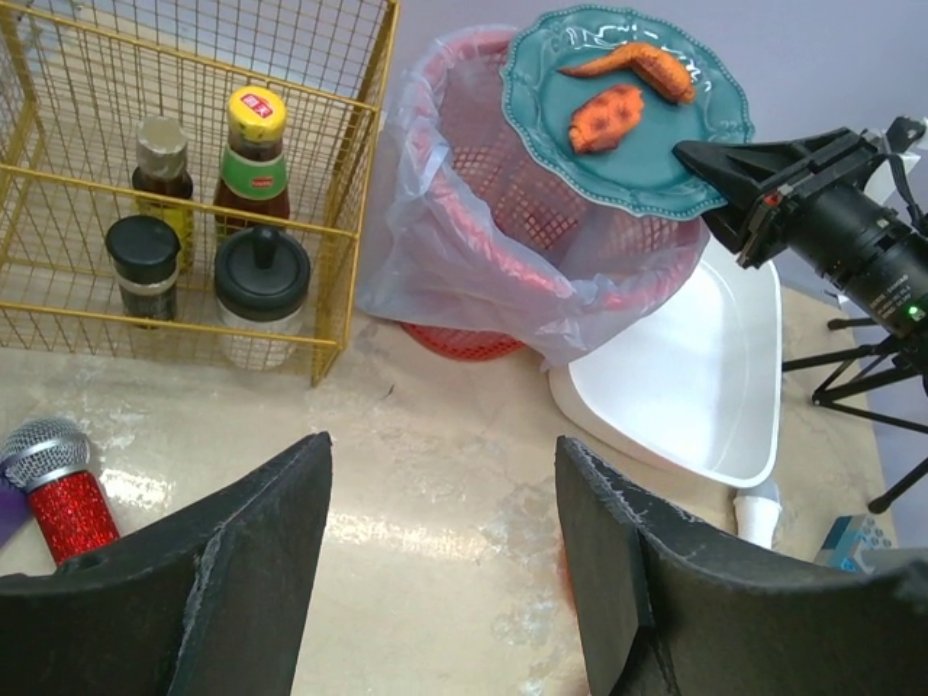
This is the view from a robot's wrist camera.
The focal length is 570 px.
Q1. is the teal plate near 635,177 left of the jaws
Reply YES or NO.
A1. NO.

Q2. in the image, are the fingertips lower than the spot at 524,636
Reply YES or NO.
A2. NO.

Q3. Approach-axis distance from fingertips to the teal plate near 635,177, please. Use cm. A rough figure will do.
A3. The teal plate near 635,177 is 30 cm ahead.

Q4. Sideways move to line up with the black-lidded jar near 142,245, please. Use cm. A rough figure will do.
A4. 20 cm to the left or so.

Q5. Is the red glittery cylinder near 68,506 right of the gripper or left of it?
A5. Hmm, left.

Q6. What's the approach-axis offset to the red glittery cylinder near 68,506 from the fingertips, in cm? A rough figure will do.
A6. 9 cm from the fingertips.

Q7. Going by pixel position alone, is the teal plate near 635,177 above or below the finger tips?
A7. In the picture, the teal plate near 635,177 is above the finger tips.

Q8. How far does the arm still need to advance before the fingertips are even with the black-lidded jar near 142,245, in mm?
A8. The black-lidded jar near 142,245 is 212 mm ahead.

